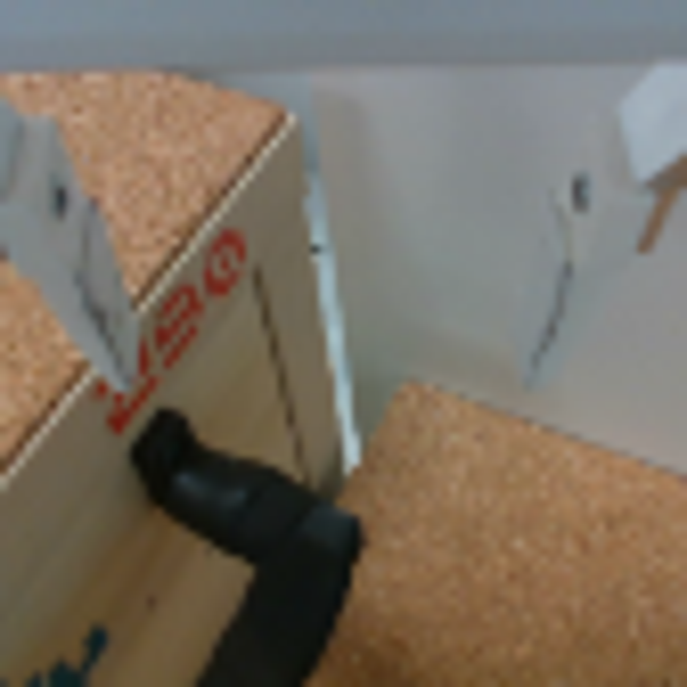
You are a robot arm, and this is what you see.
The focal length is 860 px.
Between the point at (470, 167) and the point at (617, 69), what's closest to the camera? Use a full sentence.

Between the point at (470, 167) and the point at (617, 69), the one that comes first in depth is the point at (617, 69).

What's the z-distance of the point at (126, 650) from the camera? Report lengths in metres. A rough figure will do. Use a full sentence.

Relative to the camera, the point at (126, 650) sits at a depth of 0.34 m.

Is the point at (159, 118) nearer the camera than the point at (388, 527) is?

Yes

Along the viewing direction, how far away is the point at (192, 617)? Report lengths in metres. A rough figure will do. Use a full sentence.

Relative to the camera, the point at (192, 617) sits at a depth of 0.38 m.

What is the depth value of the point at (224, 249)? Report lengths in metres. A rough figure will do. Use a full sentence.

The point at (224, 249) has a depth from the camera of 0.29 m.

